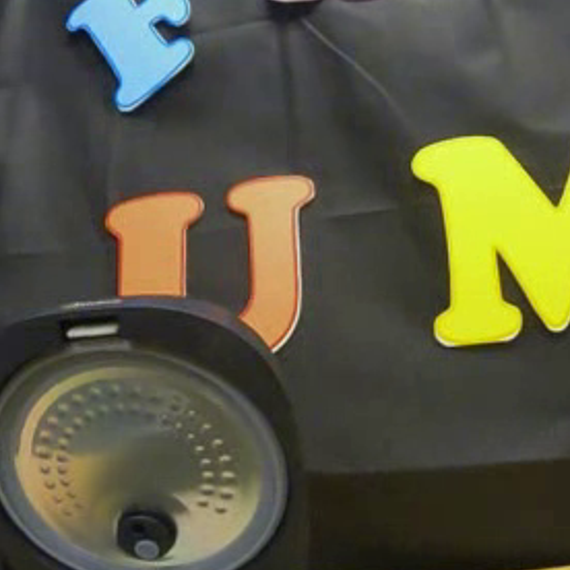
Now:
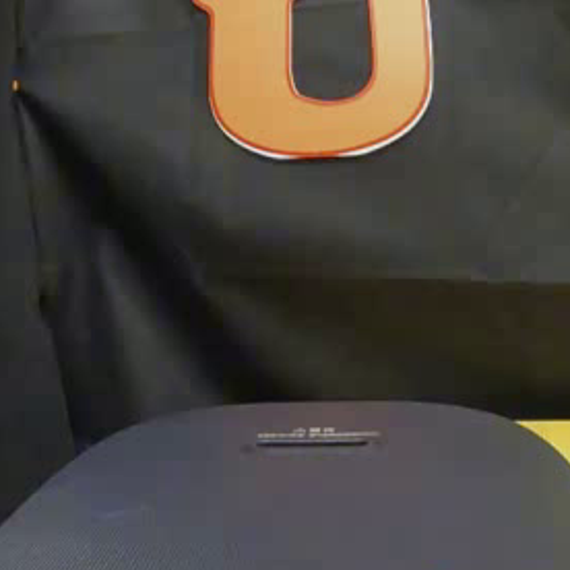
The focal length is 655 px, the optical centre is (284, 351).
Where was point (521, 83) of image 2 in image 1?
[376, 296]
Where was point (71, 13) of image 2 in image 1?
[4, 230]
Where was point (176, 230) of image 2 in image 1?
hidden
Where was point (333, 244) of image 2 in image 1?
hidden
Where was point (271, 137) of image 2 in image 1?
hidden
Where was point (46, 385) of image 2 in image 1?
out of view
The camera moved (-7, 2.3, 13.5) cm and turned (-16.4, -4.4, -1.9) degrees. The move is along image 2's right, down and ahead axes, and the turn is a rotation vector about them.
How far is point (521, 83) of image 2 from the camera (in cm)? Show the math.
Match in image 1: (376, 296)
Lens distortion: too large to triangulate
Depth by eye ≈ 59.9 cm
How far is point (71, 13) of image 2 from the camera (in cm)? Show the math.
Match in image 1: (4, 230)
Lens distortion: too large to triangulate
Depth by eye ≈ 72.5 cm
